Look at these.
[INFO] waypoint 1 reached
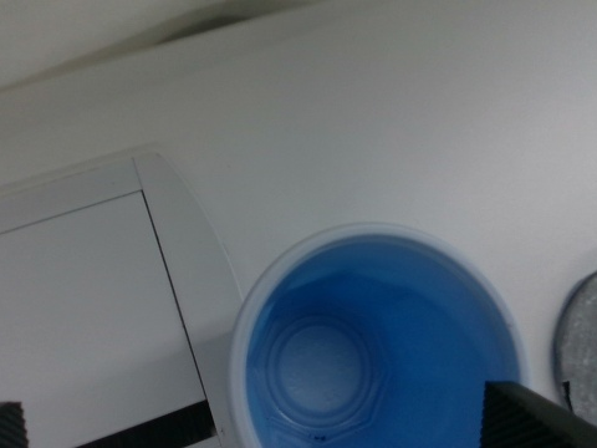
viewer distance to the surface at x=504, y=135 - 9.1in.
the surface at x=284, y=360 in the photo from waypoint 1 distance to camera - 8.4in.
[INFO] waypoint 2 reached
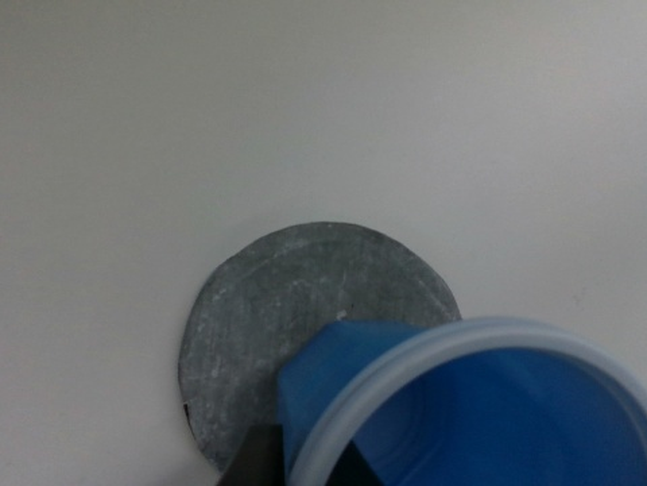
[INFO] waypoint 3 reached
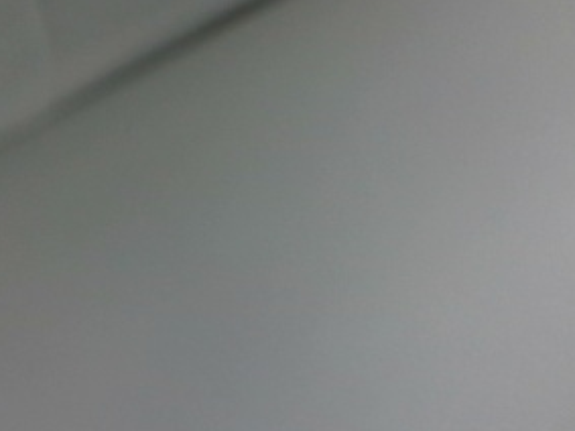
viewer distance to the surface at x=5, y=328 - 11.0in.
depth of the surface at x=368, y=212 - 11.4in.
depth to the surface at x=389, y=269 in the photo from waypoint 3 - 11.2in.
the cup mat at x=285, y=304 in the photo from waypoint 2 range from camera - 7.1in.
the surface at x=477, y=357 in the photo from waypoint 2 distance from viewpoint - 7.1in.
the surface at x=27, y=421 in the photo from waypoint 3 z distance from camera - 10.6in.
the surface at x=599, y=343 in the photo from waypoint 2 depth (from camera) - 7.6in.
